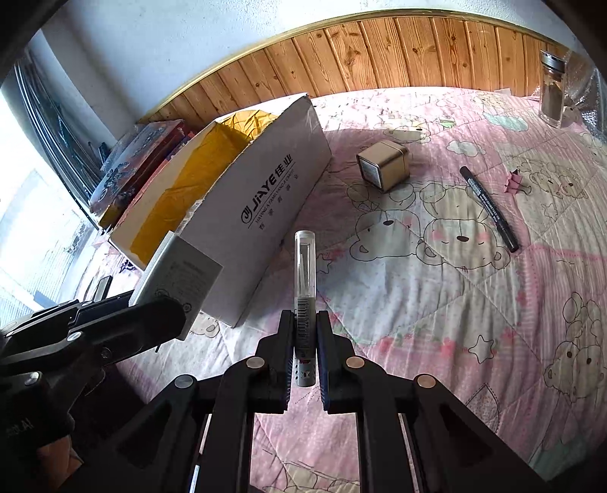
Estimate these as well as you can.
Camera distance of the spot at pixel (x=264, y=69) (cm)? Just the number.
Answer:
51.3
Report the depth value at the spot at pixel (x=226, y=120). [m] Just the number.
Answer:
0.373
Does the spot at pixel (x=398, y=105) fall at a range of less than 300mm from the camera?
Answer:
Nope
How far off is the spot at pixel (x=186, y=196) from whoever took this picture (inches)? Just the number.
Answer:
15.1
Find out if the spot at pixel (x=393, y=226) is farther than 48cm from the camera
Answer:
Nope
